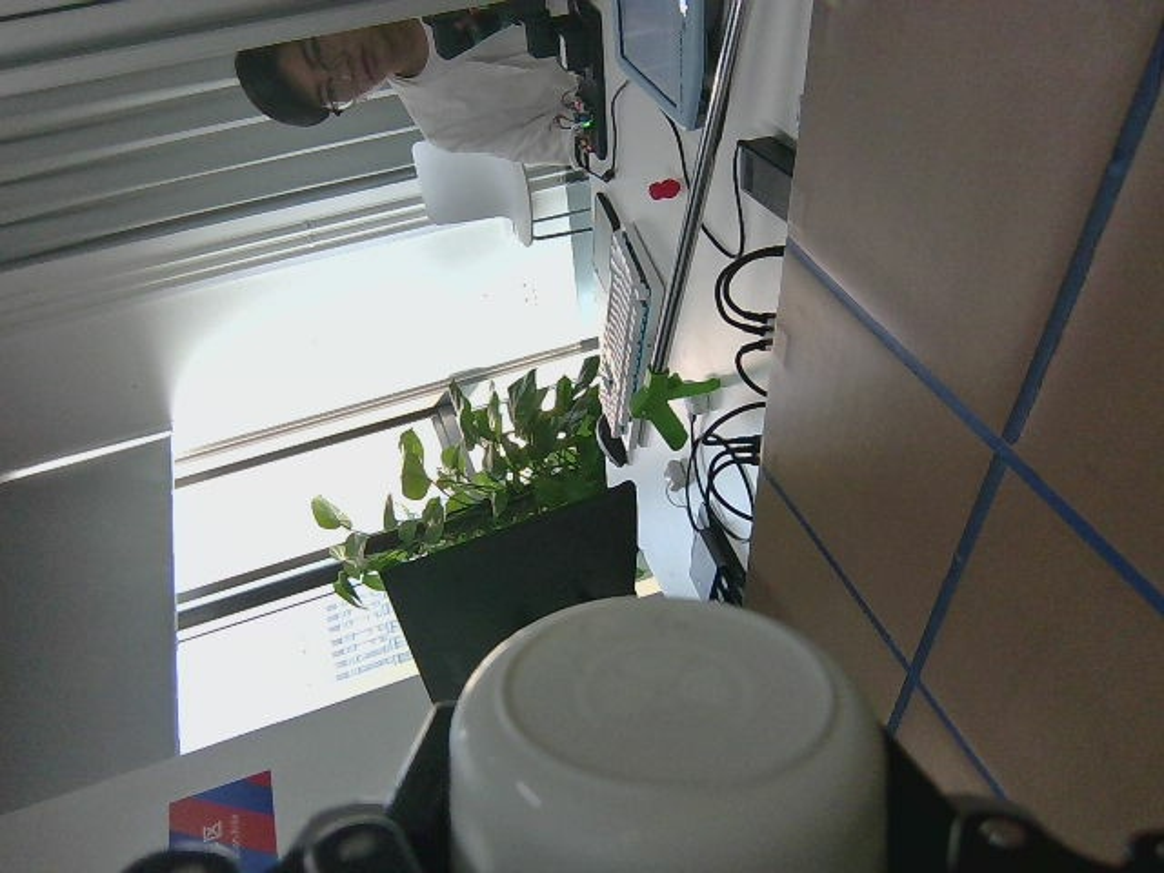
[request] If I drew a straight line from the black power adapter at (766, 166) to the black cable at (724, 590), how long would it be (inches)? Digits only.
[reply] 25.3
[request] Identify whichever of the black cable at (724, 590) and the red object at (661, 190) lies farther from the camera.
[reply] black cable
